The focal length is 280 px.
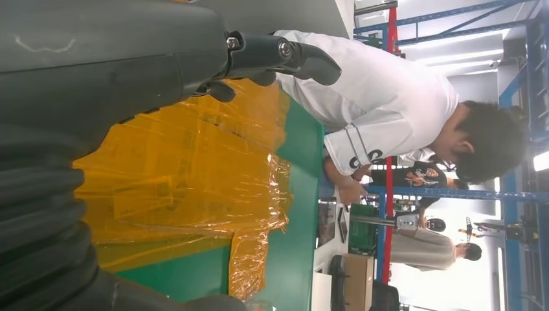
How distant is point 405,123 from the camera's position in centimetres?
75.7

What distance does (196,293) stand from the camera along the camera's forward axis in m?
0.374

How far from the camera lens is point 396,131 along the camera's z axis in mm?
762

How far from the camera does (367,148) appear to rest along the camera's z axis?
0.778 metres

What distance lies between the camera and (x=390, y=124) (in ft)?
2.488
